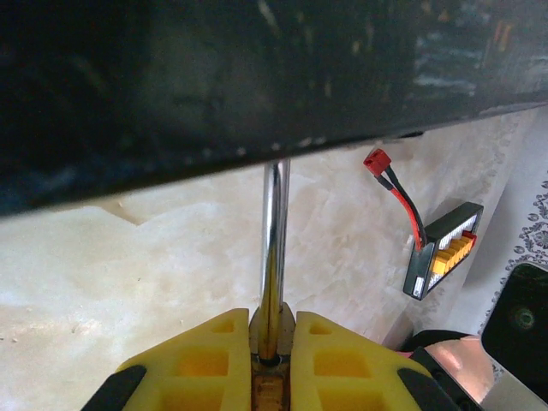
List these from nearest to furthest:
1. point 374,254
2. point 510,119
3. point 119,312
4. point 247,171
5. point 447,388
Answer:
point 447,388 → point 119,312 → point 247,171 → point 374,254 → point 510,119

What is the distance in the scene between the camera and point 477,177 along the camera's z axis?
1.316ft

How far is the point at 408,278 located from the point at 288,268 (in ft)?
0.62

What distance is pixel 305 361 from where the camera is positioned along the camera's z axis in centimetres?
6.5

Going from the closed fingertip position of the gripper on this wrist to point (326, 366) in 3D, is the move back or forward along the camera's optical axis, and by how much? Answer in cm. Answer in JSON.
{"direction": "back", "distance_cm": 2.7}

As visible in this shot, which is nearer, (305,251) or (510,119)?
(305,251)

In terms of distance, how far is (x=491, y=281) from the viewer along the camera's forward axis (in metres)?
0.58

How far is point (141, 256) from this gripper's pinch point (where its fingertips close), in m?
0.06

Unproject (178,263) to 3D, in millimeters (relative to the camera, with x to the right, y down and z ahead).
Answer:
(-36, 23, 133)

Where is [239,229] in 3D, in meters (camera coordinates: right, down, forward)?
(-0.014, 0.010, 0.150)

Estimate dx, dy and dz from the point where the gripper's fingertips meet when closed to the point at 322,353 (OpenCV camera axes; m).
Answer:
(0.009, -0.004, -0.025)

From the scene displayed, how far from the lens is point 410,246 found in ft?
1.02

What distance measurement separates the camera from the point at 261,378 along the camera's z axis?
0.228 ft

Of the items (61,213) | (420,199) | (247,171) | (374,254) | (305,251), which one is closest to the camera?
(61,213)

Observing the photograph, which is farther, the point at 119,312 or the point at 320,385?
the point at 119,312

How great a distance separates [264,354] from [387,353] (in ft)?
0.09

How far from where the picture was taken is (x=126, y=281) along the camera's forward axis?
0.12 meters

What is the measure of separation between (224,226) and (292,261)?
5.7cm

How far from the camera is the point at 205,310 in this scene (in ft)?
0.50

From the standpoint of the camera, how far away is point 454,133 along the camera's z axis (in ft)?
0.99

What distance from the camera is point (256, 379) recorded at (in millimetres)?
69

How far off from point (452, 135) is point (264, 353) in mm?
296

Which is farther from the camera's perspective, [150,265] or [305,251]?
[305,251]

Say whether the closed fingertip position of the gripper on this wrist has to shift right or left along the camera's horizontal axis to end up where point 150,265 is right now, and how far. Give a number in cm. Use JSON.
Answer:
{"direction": "left", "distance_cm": 4.7}

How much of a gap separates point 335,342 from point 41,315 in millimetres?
90

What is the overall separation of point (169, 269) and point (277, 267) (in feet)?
0.24

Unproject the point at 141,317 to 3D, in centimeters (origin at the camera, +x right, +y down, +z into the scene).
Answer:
(-5.0, 4.3, 12.9)
